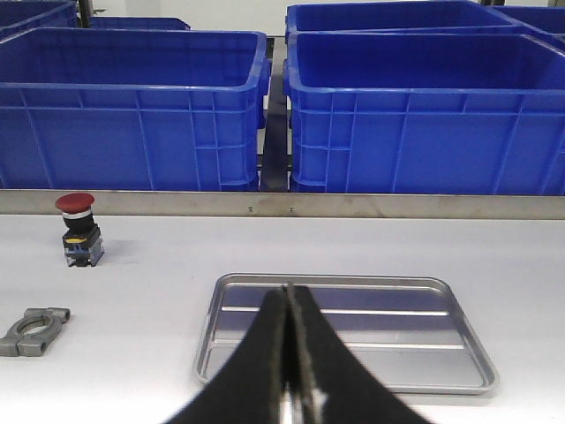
* **the small grey clamp block @ (18, 344) relative offset (hand frame):** 0.22m to the left; 0.17m down; 0.20m forward
* **the metal tray @ (407, 329) L-R distance from jaws:** 0.11m to the right
* **in-hand camera vertical offset from the gripper axis to the metal tray @ (407, 329):** 0.18m down
* **lens-to-metal tray @ (407, 329) distance:** 0.40m
